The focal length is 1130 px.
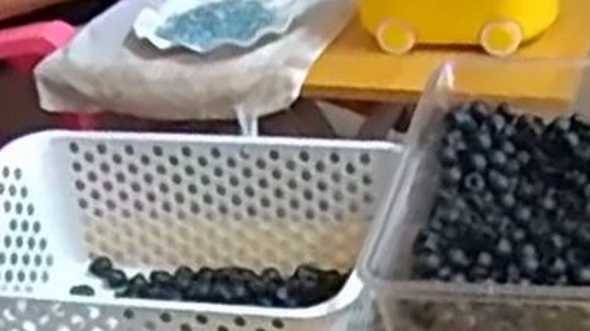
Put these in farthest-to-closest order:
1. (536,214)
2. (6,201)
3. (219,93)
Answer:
(219,93) → (6,201) → (536,214)

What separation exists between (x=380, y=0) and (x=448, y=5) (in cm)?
7.5

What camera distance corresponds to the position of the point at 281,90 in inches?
46.01

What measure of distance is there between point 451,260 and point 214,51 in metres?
0.599

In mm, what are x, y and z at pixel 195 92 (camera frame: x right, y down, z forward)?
(-103, -77, 1198)

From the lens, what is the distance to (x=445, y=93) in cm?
81.1

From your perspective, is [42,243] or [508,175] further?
[42,243]

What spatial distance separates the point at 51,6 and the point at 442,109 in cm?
76.5

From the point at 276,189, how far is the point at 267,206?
0.053 ft

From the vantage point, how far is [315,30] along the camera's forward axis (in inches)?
49.60

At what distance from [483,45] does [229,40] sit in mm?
273

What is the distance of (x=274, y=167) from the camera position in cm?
81.8

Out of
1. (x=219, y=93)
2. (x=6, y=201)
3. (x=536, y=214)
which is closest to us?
(x=536, y=214)

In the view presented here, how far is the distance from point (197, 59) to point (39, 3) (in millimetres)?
308

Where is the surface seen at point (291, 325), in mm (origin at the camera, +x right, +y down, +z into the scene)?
(-2, 89, 629)

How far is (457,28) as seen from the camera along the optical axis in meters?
1.174

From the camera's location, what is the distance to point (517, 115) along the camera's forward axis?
801 millimetres

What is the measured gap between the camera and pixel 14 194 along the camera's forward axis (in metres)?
0.841

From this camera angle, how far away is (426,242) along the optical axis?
26.73 inches

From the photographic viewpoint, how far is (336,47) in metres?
1.240

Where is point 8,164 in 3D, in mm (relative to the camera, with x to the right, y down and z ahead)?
(-207, 0, 837)

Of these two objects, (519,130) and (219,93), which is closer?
(519,130)

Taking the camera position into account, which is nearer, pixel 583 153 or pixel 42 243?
pixel 583 153
